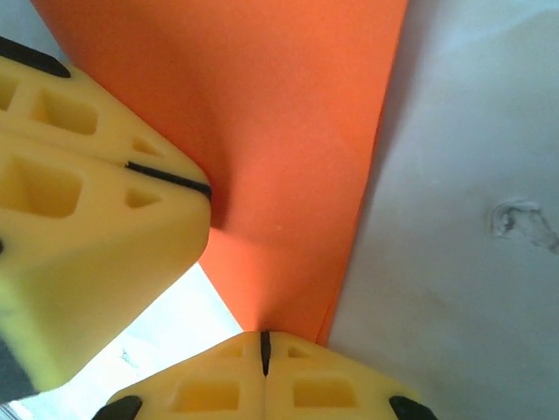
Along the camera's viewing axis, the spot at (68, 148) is 6.2 centimeters out.
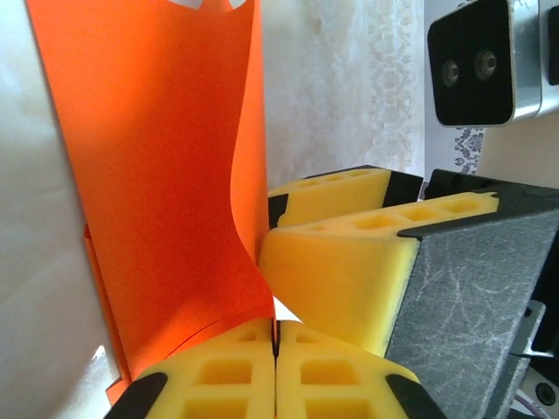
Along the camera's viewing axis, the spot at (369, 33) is 27.4 centimeters out.
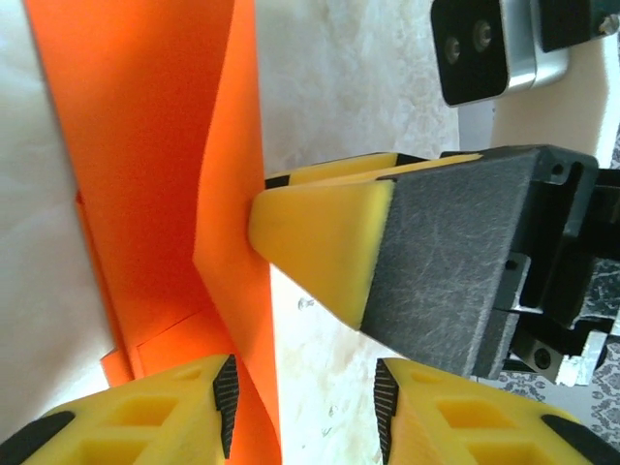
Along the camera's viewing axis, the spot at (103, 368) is 10.1 centimeters out.
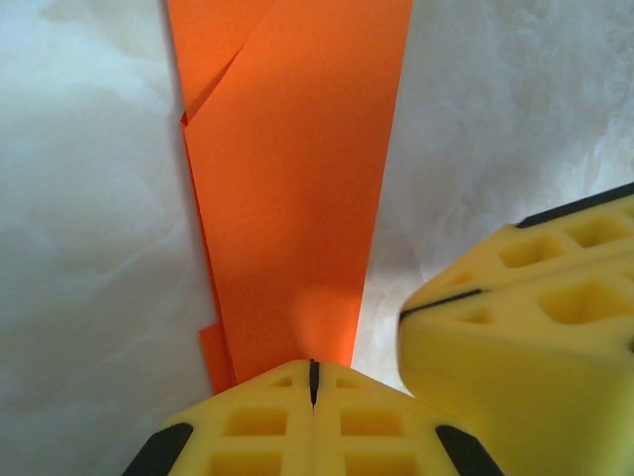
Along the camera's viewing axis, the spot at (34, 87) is 6.5 centimeters out.
